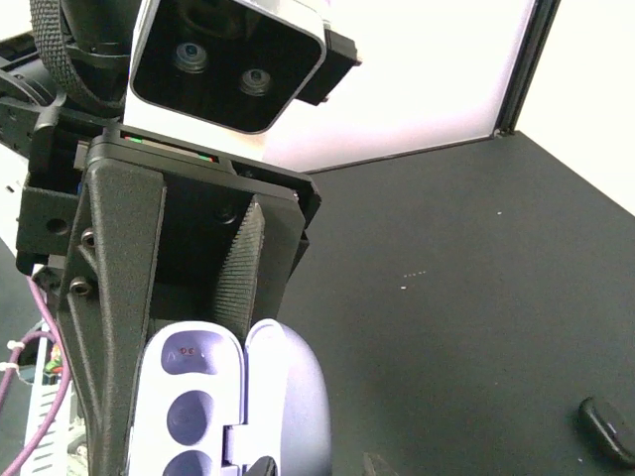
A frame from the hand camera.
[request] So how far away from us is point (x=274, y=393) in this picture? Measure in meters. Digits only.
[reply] 0.11
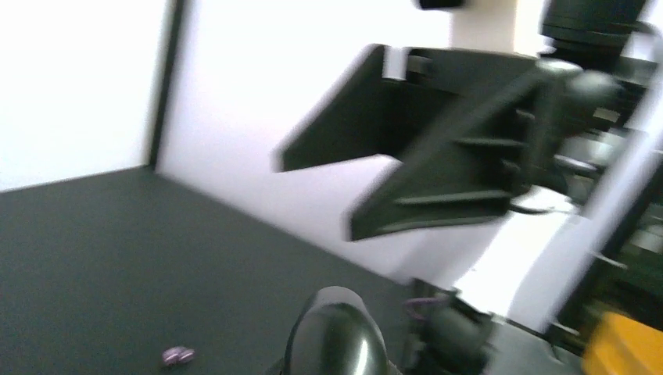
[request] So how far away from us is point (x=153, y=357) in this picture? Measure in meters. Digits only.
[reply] 0.38
